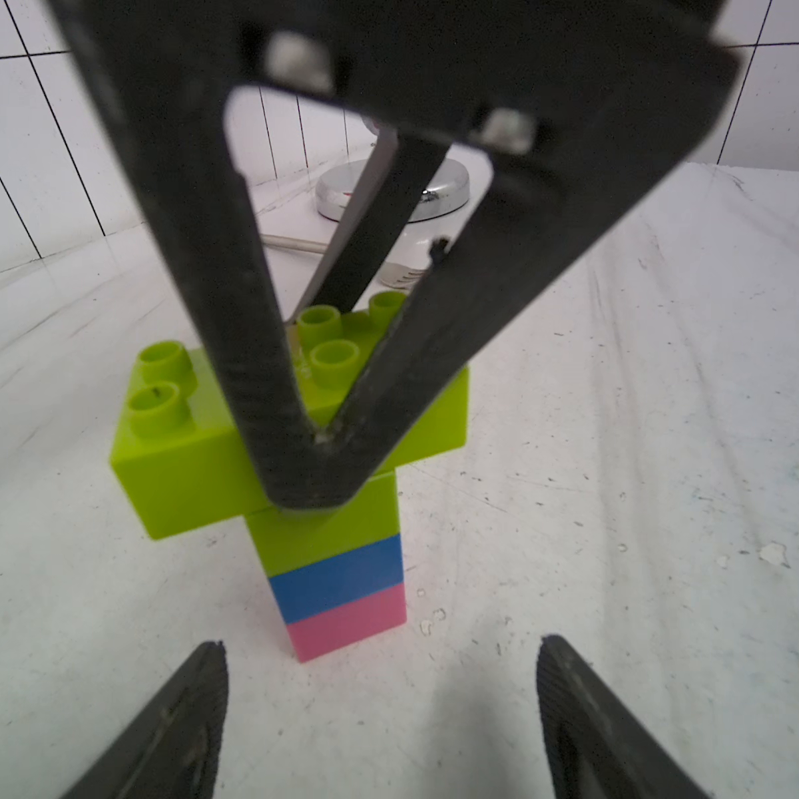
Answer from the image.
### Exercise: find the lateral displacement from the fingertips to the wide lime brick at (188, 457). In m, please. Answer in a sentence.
The left/right gap between the gripper fingers and the wide lime brick at (188, 457) measures 0.029 meters left.

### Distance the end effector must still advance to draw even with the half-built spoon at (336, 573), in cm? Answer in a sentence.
The approach-axis offset between the TCP and the half-built spoon at (336, 573) is 1.1 centimeters.

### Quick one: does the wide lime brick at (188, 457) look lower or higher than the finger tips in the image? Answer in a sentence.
The wide lime brick at (188, 457) is higher in the image.

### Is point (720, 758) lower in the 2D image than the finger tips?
Yes.

